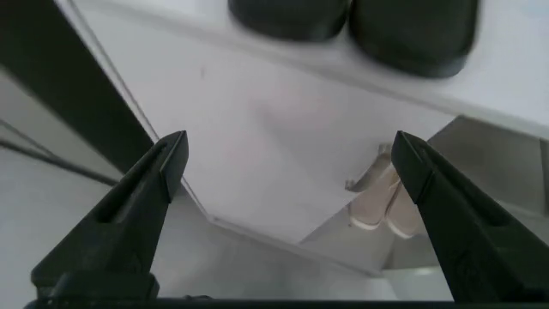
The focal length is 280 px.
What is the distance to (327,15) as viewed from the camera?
18.4cm

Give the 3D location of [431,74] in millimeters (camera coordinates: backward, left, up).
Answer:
(-183, -104, 52)

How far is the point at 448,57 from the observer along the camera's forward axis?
0.176 m

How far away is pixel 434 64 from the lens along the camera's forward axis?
17.8 centimetres

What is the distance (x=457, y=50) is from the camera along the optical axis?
0.579 feet

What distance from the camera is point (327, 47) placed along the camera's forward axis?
196mm

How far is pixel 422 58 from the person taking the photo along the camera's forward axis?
178mm

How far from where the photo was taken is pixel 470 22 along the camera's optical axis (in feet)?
0.601

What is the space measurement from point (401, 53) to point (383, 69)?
0.015m

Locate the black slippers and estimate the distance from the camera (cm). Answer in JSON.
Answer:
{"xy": [412, 31], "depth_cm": 18.0}

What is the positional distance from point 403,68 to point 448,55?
26mm

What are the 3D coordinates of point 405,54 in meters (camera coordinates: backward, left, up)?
(-0.180, -0.085, 0.064)

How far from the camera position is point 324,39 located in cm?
19.4

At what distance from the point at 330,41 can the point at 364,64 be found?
30mm
